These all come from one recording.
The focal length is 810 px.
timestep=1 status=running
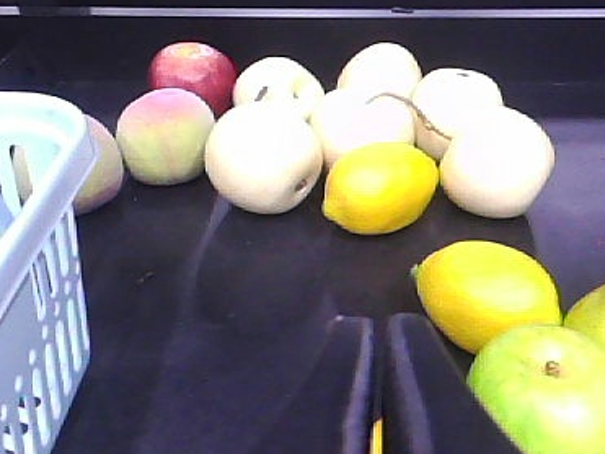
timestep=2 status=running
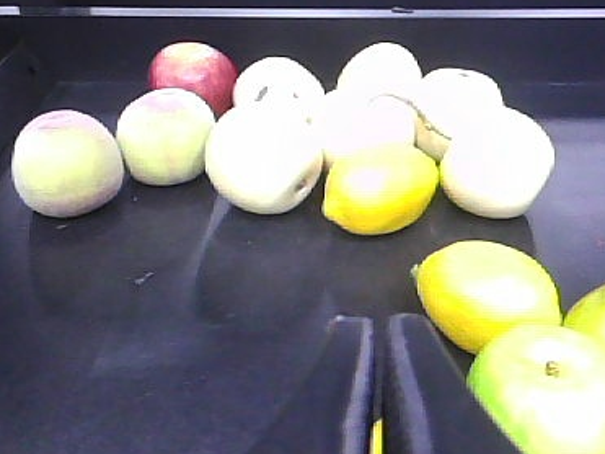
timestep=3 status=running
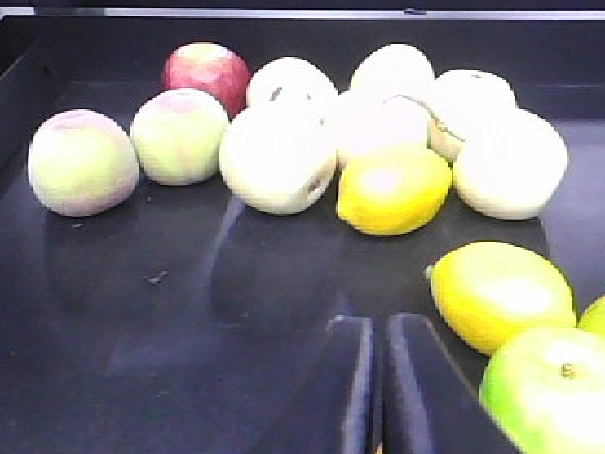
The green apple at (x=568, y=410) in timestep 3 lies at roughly 358 mm from the camera.
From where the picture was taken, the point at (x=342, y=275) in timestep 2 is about 554 mm away.
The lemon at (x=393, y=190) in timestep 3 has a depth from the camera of 556 mm.
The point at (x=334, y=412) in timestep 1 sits 89 mm from the camera.
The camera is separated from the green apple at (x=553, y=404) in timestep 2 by 361 mm.
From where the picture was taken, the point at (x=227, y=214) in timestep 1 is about 620 mm away.
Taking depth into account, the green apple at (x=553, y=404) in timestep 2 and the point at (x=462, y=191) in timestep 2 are 242 mm apart.
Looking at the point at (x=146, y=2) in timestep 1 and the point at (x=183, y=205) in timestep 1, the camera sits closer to the point at (x=183, y=205) in timestep 1.
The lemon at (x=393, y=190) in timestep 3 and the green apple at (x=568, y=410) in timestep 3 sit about 232 mm from each other.
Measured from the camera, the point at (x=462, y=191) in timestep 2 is 579 mm away.
